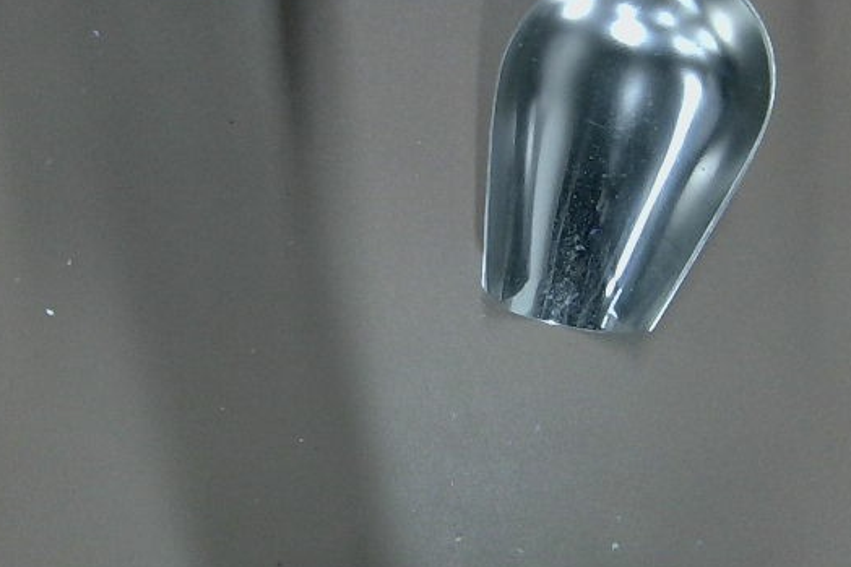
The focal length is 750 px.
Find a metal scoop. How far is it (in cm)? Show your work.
Location: (622, 147)
Edges: (525, 18), (763, 137)
Size in the image = √((763 - 525)² + (137 - 18)²) = 266 px
True size ≈ 9.7 cm
Depth = focal length · true size / size in the image = 750 · 9.7 / 266 = 27.3 cm
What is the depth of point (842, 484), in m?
0.323
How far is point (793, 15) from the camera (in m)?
0.300
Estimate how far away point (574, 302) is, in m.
0.300
